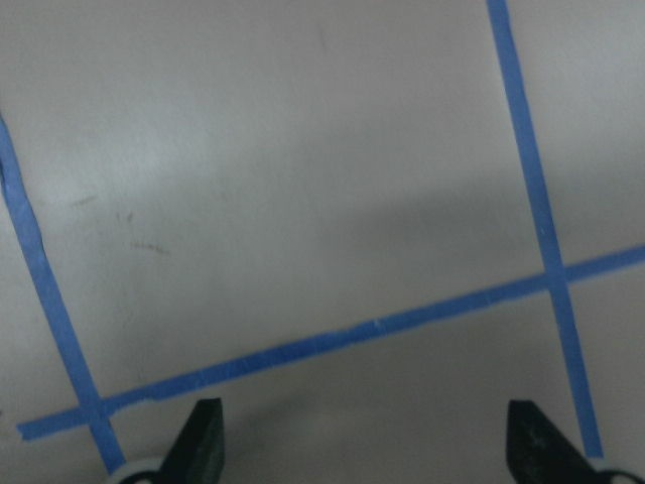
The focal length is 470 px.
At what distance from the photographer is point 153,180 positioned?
223 mm

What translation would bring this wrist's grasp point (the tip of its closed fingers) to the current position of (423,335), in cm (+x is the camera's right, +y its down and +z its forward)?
(3.8, -1.0, 8.1)

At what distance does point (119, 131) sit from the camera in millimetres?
220

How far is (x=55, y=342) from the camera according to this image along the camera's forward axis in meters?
0.227

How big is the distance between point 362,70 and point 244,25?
59 millimetres

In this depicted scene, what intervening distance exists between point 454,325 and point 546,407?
70mm

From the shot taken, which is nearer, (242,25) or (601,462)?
(242,25)

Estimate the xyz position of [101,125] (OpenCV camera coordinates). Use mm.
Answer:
(-105, -55, 219)

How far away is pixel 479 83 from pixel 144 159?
6.56 inches

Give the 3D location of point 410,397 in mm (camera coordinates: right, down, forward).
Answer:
(45, 80, 244)

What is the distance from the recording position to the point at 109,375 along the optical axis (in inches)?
9.09

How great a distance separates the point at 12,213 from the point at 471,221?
22.2 centimetres

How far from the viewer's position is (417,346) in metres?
0.241

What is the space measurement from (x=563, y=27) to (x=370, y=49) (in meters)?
0.098

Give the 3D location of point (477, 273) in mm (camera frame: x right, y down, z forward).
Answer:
(78, 15, 240)

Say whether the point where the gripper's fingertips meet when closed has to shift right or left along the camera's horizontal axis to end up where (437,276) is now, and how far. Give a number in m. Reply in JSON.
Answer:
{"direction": "right", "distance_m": 0.045}

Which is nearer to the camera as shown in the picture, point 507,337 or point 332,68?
point 332,68

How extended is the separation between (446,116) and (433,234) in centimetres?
5.9

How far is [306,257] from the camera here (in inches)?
9.15

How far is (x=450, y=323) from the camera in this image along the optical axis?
24.1 cm

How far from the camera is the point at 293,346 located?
0.236 meters

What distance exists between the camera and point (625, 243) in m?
0.245

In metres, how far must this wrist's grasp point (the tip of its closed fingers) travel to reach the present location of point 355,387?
0.083

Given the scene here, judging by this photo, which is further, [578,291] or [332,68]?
[578,291]

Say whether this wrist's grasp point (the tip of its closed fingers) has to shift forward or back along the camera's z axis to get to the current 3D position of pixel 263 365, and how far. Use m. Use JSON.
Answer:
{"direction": "forward", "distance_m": 0.076}
